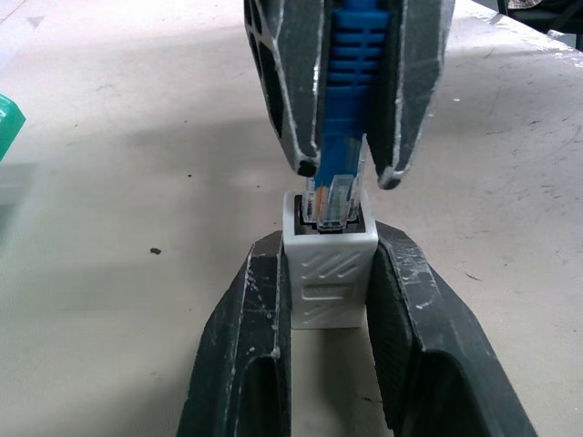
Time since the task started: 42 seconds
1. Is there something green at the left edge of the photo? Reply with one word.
Yes
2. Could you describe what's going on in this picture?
Two dark, scuffed grippers are working together over a pale, marked surface. The lower one holds a small white block with an opening, while the upper one holds a blue piece with a clear plastic plug end at that opening. A bit of something green shows at the left edge.
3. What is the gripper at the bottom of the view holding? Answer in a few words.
A small white connector block
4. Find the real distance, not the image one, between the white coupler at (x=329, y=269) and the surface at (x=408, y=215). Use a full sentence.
The vector from the white coupler at (x=329, y=269) to the surface at (x=408, y=215) has a length of 52 mm.
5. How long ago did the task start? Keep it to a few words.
42 seconds ago
